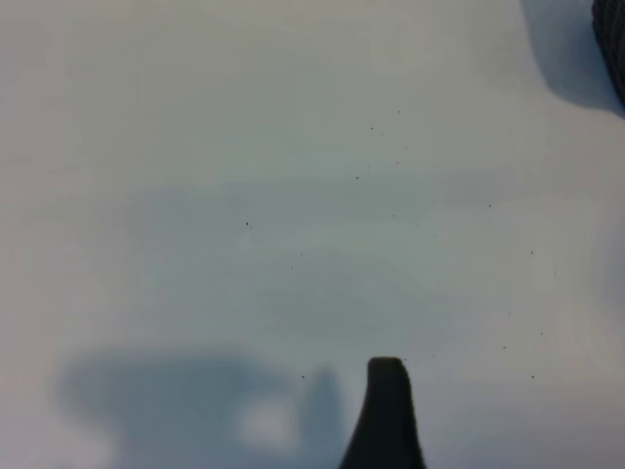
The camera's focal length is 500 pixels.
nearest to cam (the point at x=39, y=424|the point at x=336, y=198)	the point at x=39, y=424
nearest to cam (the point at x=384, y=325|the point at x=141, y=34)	the point at x=384, y=325
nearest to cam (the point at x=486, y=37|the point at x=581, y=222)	the point at x=581, y=222
